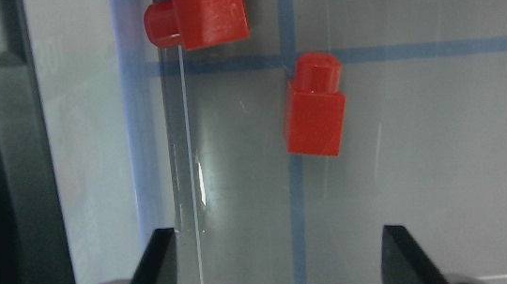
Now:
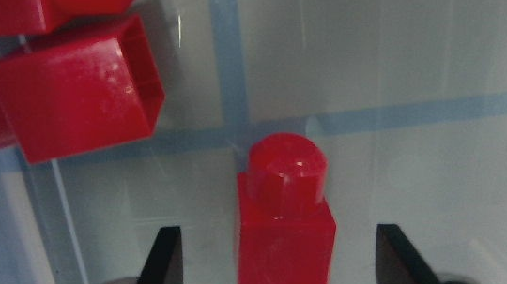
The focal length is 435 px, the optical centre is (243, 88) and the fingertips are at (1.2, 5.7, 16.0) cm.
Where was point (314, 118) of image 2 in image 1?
[334, 51]
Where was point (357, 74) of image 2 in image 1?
[360, 24]
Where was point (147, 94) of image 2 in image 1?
[247, 17]
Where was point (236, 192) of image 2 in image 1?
[285, 92]
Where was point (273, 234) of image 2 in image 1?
[310, 100]
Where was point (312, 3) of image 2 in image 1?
out of view
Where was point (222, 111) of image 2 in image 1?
[280, 43]
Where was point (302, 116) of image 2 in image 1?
[327, 49]
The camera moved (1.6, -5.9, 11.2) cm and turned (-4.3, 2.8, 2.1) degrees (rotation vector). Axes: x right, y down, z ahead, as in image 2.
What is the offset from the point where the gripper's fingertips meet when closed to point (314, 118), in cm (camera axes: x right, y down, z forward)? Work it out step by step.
Match in image 1: (334, 51)
Lens distortion: small
Corrected for the turn = (334, 51) rotated by (4.3, -2.8, -2.1) degrees = (311, 15)
Disparity in y = 15 - 118 = -103 px
Pixels from centre = 15 - 88 = -73 px
Depth = (focal length * move down - pixels from centre * move ahead) / disparity = (435 * (-5.9) - (-73) * 11.2) / (-103) = (-2566.5 - (-817.6)) / (-103) = -1748.9 / (-103) = 17.0 cm
Right of the camera = (x - centre x) * depth / focal length = (314 - 243) * 17.0 / 435 = 2.8 cm
Down from the camera = (y - centre y) * depth / focal length = (118 - 88) * 17.0 / 435 = 1.2 cm
Offset = (right, down, depth) - fingertips = (2.8, 1.2, 17.0) - (1.2, 5.7, 16.0) = (1.6, -4.5, 1.0) cm
Between the fingers? no
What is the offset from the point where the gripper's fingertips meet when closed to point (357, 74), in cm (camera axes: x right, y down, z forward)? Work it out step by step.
Match in image 1: (360, 24)
Lens distortion: small
Corrected for the turn = (360, 24) rotated by (4.3, -2.8, -2.1) degrees = (336, -13)
Disparity in y = -13 - 74 = -87 px
Pixels from centre = -13 - 88 = -101 px
Depth = (focal length * move down - pixels from centre * move ahead) / disparity = (435 * (-5.9) - (-101) * 11.2) / (-87) = (-2566.5 - (-1131.2)) / (-87) = -1435.3 / (-87) = 16.5 cm
Right of the camera = (x - centre x) * depth / focal length = (357 - 243) * 16.5 / 435 = 4.3 cm
Down from the camera = (y - centre y) * depth / focal length = (74 - 88) * 16.5 / 435 = -0.5 cm
Offset = (right, down, depth) - fingertips = (4.3, -0.5, 16.5) - (1.2, 5.7, 16.0) = (3.1, -6.2, 0.5) cm
Between the fingers? no
